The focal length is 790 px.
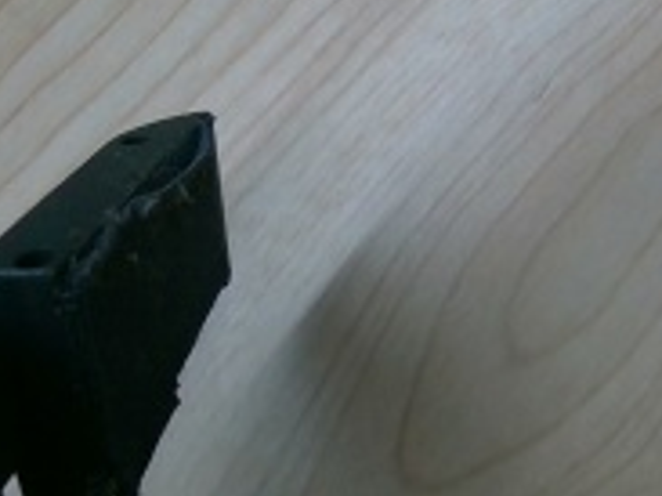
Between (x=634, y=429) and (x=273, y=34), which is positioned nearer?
(x=634, y=429)

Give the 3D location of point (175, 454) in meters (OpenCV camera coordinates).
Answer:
(-0.021, 0.028, 0.117)

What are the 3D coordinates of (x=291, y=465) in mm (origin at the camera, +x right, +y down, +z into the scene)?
(-5, 29, 111)

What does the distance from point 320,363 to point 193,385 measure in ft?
0.063

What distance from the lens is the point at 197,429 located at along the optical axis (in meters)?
0.117

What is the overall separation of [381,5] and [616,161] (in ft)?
0.152

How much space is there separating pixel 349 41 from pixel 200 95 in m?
0.026

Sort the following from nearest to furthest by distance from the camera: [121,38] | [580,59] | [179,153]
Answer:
[179,153]
[580,59]
[121,38]

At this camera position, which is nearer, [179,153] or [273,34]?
[179,153]

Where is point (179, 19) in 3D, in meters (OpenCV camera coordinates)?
(-0.026, -0.039, 0.137)

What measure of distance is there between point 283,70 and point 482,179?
0.126 ft

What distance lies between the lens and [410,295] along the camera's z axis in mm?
111

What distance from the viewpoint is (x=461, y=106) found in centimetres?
11.6

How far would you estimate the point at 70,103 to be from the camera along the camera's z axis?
5.51 inches

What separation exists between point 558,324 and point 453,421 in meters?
0.019

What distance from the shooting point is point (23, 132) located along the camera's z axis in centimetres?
14.2

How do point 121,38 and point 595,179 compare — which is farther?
point 121,38

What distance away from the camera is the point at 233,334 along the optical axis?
0.390 feet

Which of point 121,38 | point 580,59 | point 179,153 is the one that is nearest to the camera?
point 179,153

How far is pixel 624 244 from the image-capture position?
0.338 feet

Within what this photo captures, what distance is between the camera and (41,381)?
2.83 inches

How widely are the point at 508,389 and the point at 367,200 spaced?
3.4 centimetres

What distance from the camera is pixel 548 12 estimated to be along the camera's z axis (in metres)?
0.115
